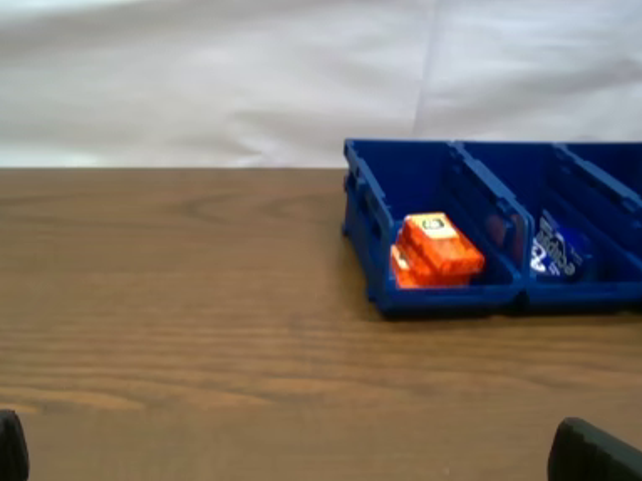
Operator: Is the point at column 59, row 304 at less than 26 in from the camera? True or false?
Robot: True
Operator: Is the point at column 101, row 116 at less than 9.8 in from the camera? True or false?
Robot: False
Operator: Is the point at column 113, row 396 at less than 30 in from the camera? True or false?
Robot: True
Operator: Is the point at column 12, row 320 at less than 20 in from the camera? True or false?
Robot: True
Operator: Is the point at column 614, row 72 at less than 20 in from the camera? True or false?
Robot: False
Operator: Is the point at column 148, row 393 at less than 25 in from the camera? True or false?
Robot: True
